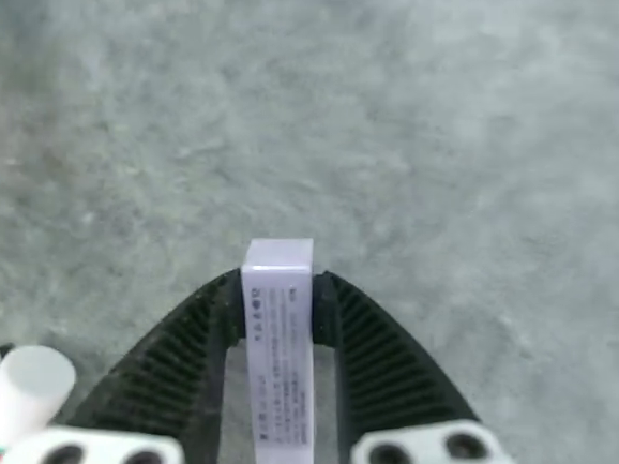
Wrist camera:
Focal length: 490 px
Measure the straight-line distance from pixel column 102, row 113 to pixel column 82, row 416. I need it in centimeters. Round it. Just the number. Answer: 7
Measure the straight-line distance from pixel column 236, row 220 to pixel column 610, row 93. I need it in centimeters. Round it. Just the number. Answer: 9
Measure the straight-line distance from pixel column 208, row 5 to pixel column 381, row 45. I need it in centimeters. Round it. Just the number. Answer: 4
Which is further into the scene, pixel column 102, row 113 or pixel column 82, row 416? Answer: pixel column 102, row 113
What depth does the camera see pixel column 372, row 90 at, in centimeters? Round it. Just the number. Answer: 11
